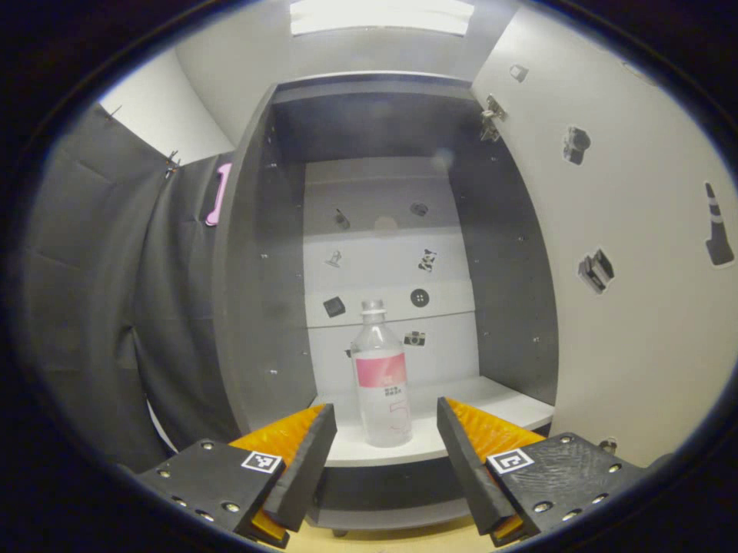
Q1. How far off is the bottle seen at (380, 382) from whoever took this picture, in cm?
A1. 24.1 cm

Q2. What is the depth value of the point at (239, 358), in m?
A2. 0.214 m

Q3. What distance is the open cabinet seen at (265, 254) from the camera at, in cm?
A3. 33.0 cm

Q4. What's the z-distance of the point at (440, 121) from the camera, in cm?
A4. 40.8 cm

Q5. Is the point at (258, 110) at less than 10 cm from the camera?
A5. no

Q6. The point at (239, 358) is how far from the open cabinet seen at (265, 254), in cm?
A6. 17.4 cm

